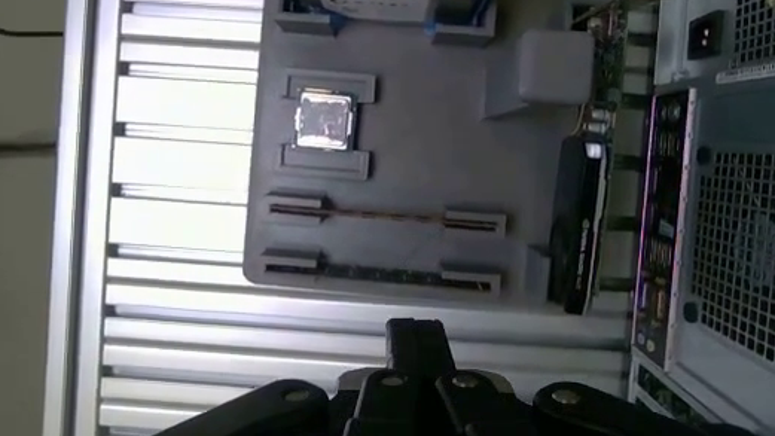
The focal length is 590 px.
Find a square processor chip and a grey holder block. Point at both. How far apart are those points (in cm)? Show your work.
Square processor chip: pixel (326, 119), depth ≈ 35.7 cm
Grey holder block: pixel (403, 60), depth ≈ 36.7 cm
Difference in the image plane ≈ 6.0 cm
Depth difference = 36.7 - 35.7 = 1.0 cm
Total distance = √(difference in the image plane² + depth difference²) = √(6.0² + 1.0²) = 6.1 cm
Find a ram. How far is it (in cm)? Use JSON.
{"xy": [380, 273], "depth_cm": 36.7}
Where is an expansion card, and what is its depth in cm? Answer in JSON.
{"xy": [576, 225], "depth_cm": 30.0}
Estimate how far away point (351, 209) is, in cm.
36.9
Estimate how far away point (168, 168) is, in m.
0.38
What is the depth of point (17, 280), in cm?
118.2
